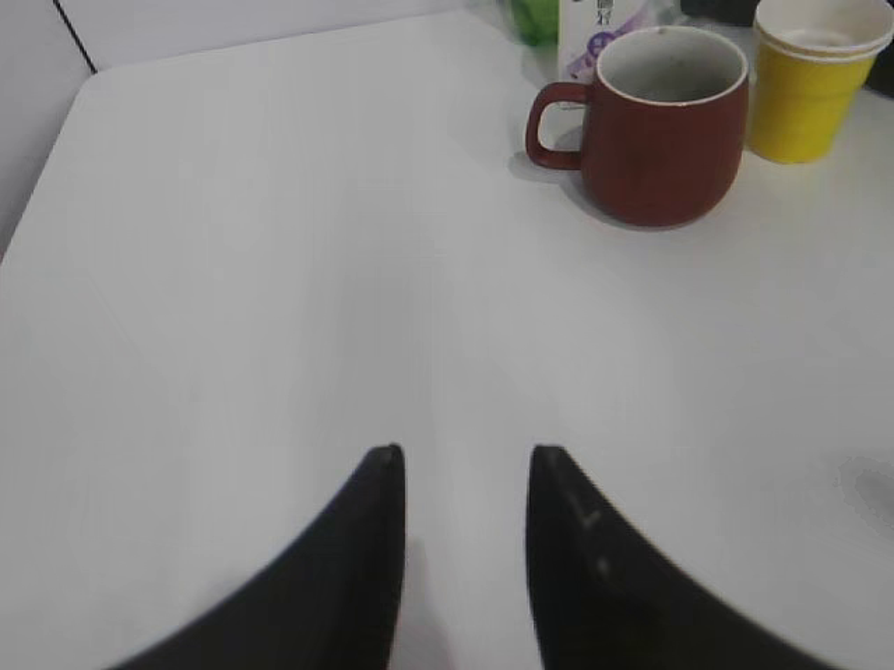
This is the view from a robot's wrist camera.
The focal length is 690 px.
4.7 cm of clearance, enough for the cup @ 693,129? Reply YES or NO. NO.
